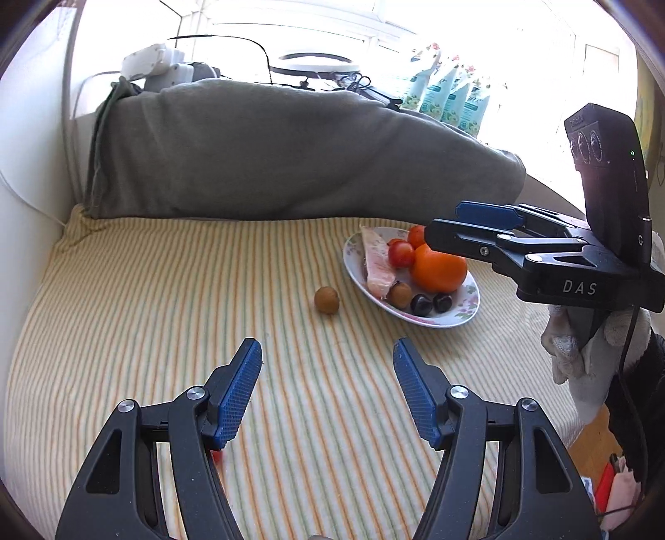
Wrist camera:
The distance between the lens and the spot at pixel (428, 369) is 3 inches.
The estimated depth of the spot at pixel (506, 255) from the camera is 4 inches.
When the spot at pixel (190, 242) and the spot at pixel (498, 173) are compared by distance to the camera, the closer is the spot at pixel (190, 242).
